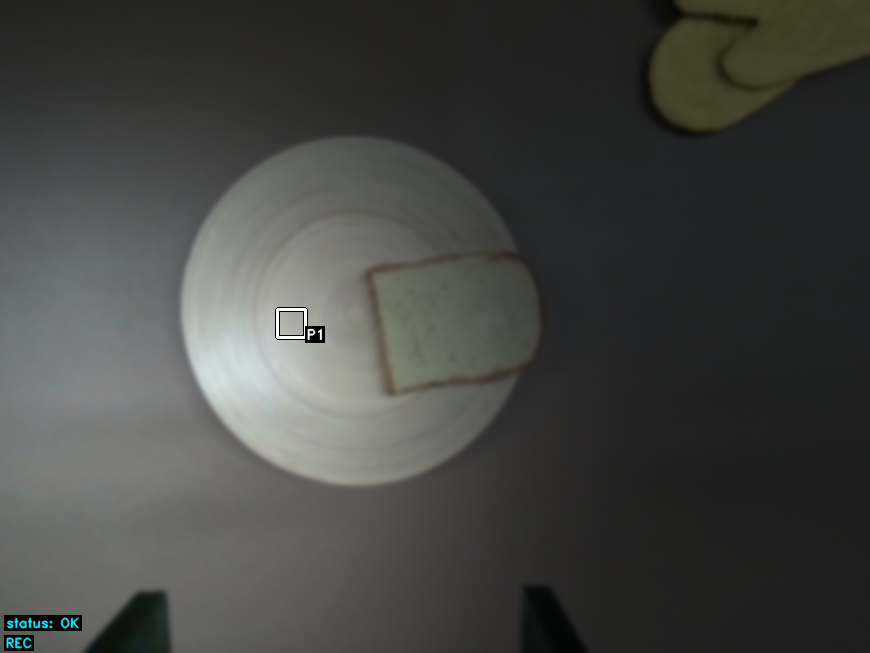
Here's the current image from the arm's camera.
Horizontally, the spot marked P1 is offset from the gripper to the left.
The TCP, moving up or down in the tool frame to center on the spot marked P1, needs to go 7.6cm up.
